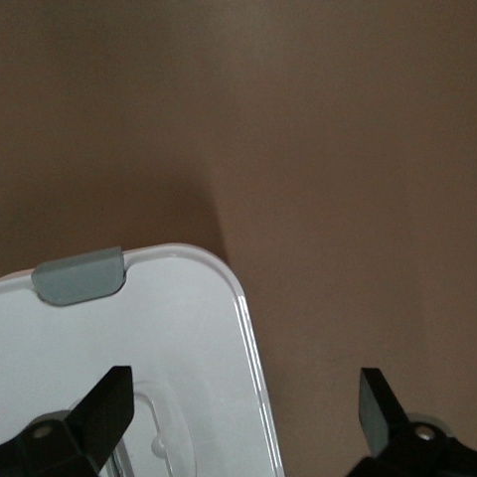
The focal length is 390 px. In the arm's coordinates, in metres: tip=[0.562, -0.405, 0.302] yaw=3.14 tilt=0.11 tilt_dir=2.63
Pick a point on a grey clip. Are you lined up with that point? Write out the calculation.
Grey clip: pixel (79, 278)
Where the gripper would land: (240, 292)
Error right in the picture ≈ -0.121 m
Error up in the picture ≈ 0.020 m
Picture right, in the arm's axes = (cos(yaw), sin(yaw)) = (cos(3.14), sin(3.14)) = (-1.000, 0.002)
Picture up, in the arm's axes = (-sin(yaw), cos(yaw)) = (-0.002, -1.000)
Move = error right · picture right + error up · picture up = -0.121 · (-1.000, 0.002) + 0.020 · (-0.002, -1.000) = (0.121, -0.020) m
Target = tip + move = (0.562, -0.405) + (0.121, -0.020) = (0.683, -0.425) m
Distance to move = √(0.121² + (-0.020)²) = 0.123 m
Lined up (within 0.02 m)? 0.123 ≥ 0.02, so no
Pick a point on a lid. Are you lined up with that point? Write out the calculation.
Lid: pixel (27, 357)
Where the gripper would land: (240, 292)
Error right in the picture ≈ -0.169 m
Error up in the picture ≈ -0.043 m
Picture right, in the arm's axes = (cos(yaw), sin(yaw)) = (cos(3.14), sin(3.14)) = (-1.000, 0.002)
Picture up, in the arm's axes = (-sin(yaw), cos(yaw)) = (-0.002, -1.000)
Move = error right · picture right + error up · picture up = -0.169 · (-1.000, 0.002) + (-0.043) · (-0.002, -1.000) = (0.169, 0.043) m
Target = tip + move = (0.562, -0.405) + (0.169, 0.043) = (0.731, -0.362) m
Distance to move = √(0.169² + 0.043²) = 0.174 m
Lined up (within 0.02 m)? 0.174 ≥ 0.02, so no
